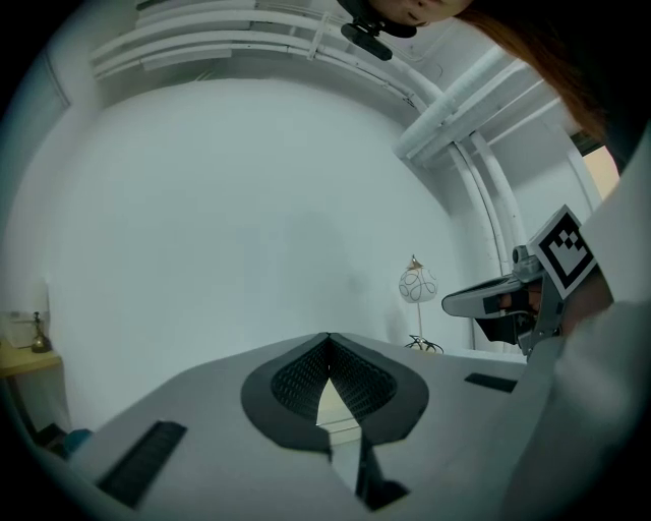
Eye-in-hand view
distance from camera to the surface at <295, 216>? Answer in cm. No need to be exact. 59
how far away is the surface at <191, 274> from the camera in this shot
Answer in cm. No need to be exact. 42
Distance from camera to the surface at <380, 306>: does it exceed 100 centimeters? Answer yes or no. No
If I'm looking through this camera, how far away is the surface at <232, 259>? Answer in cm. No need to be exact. 47
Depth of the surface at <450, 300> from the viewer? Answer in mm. 160
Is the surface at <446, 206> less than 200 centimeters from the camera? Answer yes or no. Yes
